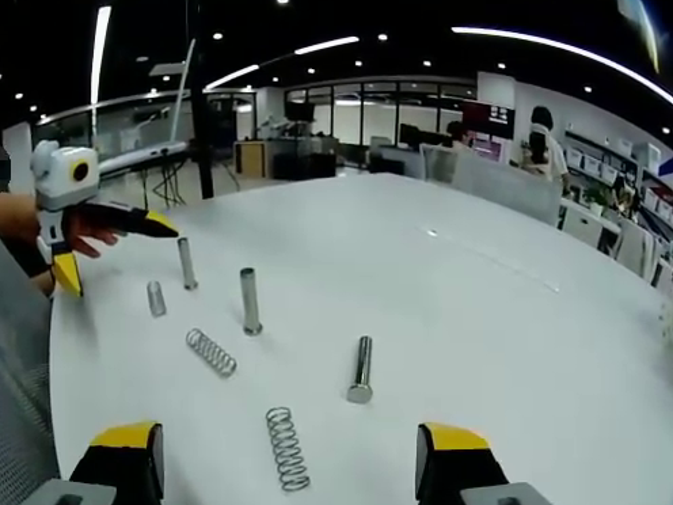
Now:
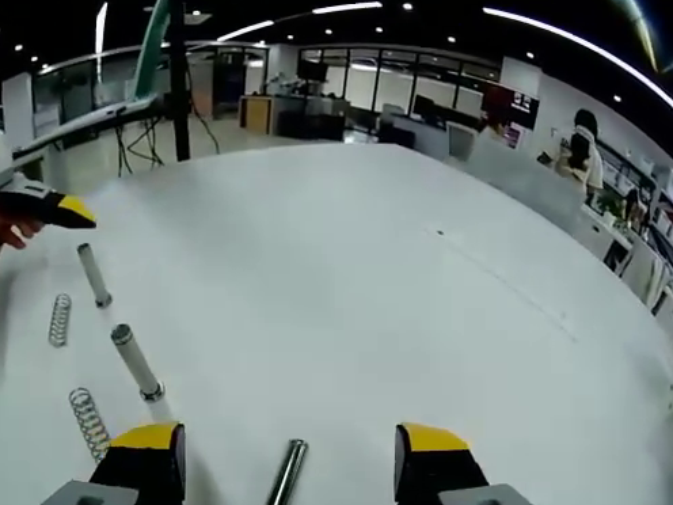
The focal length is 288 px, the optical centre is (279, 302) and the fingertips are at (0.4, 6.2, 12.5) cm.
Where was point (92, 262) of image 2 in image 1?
[188, 252]
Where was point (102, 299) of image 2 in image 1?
[190, 283]
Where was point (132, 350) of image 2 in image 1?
[251, 286]
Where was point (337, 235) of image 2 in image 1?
[355, 242]
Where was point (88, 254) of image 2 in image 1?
[185, 245]
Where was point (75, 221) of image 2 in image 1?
[159, 231]
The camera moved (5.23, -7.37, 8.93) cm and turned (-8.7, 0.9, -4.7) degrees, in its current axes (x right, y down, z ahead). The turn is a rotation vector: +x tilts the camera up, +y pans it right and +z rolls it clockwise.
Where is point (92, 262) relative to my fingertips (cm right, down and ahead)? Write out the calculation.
Match in image 1: (188, 252)
Lens distortion: too large to triangulate
Estimated depth ≈ 19.5 cm
Right of the camera ≈ -15.1 cm
Down from the camera ≈ -3.2 cm
Offset = (right, down, depth) − fingertips = (-15.1, -3.2, 19.5) − (0.4, 6.2, 12.5) = (-15.5, -9.4, 7.0) cm
Between the fingers? no
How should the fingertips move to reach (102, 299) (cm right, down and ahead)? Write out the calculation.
Match in image 1: (190, 283)
Lens distortion: too large to triangulate
Estimated depth ≈ 21.6 cm
Right of the camera ≈ -15.4 cm
Down from the camera ≈ -0.3 cm
Offset = (right, down, depth) − fingertips = (-15.4, -0.3, 21.6) − (0.4, 6.2, 12.5) = (-15.8, -6.5, 9.1) cm
Between the fingers? no
